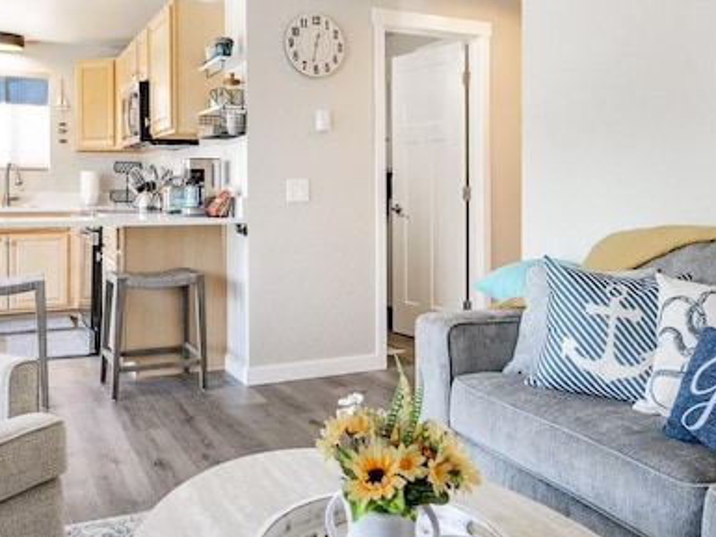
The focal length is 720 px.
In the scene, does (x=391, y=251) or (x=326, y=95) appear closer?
(x=326, y=95)

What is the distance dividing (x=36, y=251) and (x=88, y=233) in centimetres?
91

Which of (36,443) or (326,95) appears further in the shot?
(326,95)

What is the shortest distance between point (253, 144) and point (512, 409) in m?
2.43

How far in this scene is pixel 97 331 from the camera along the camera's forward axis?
15.5 feet

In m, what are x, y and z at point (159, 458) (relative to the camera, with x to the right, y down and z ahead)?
(-0.79, 0.75, 2.95)

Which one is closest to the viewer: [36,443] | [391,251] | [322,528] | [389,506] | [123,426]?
[389,506]

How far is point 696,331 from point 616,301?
0.87ft

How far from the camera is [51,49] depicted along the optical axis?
6.49 metres

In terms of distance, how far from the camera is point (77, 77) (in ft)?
20.8

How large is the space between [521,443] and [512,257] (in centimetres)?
292

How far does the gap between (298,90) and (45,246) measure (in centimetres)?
325

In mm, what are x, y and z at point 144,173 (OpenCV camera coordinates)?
(-1968, -882, 6639)

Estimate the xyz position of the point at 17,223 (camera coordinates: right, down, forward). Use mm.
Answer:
(-1599, -216, 3418)

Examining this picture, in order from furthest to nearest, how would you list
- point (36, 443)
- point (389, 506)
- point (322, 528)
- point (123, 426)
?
1. point (123, 426)
2. point (36, 443)
3. point (322, 528)
4. point (389, 506)

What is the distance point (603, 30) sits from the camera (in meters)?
2.95

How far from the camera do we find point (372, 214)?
14.3ft

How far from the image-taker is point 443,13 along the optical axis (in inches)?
173

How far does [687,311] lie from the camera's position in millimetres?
1888

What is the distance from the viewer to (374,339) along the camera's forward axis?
174 inches

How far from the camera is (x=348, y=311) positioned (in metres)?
4.33

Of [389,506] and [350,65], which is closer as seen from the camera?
[389,506]

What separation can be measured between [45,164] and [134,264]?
130 inches
